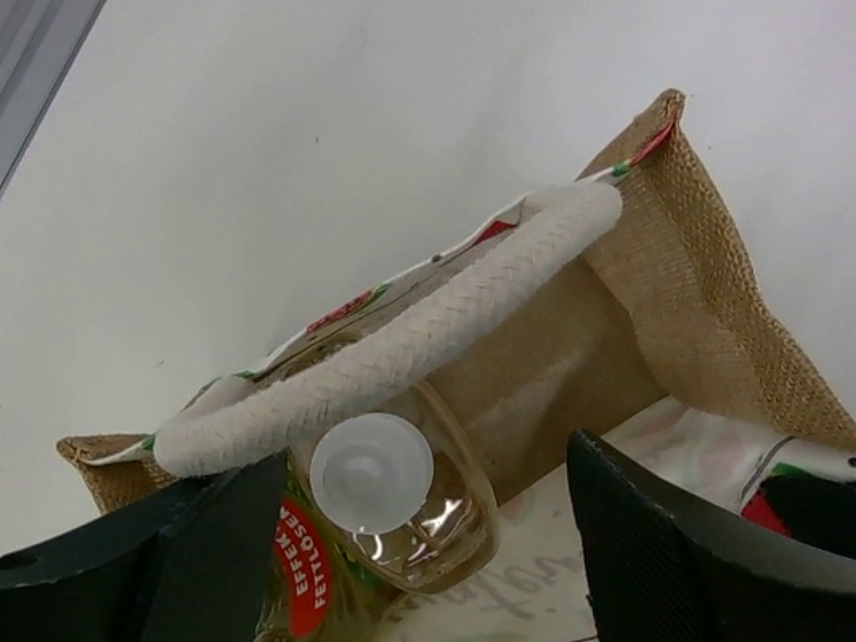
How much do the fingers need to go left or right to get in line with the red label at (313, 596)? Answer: 3.2 centimeters to the left
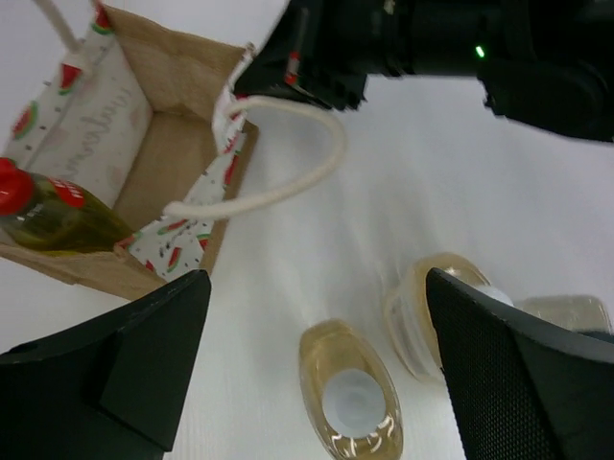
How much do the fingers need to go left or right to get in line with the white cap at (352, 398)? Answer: 1.8 centimeters to the right
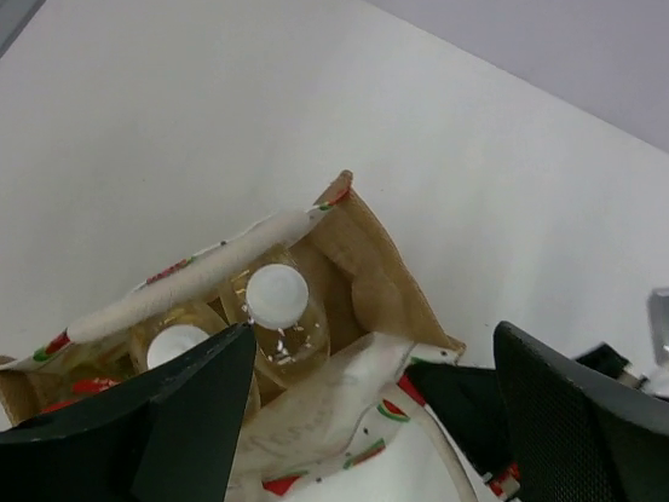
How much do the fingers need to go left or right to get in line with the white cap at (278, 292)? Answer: 4.4 centimeters to the left
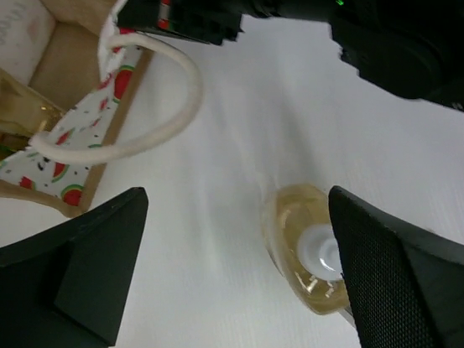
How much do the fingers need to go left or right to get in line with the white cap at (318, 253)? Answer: 4.5 centimeters to the right
